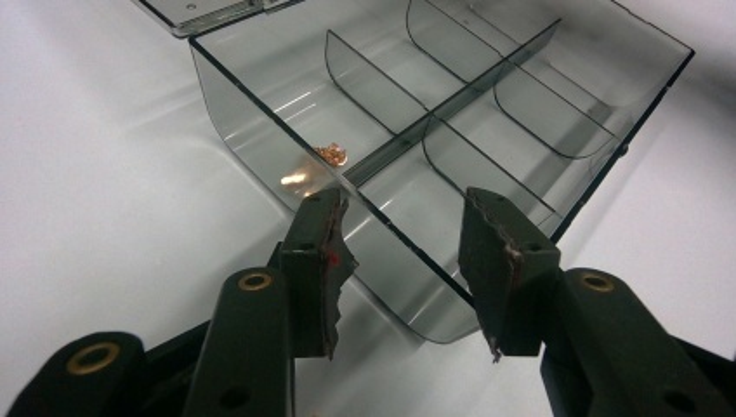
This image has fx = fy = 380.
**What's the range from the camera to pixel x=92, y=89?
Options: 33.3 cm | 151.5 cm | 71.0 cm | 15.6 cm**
15.6 cm

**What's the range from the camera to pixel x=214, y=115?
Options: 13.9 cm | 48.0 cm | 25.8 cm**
13.9 cm

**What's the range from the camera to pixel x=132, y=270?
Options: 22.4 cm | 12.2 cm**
12.2 cm

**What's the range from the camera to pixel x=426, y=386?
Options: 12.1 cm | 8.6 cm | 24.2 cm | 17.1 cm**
12.1 cm

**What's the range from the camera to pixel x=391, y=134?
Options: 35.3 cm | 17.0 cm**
17.0 cm

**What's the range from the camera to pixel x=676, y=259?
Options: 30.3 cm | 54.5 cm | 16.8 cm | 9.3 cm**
16.8 cm

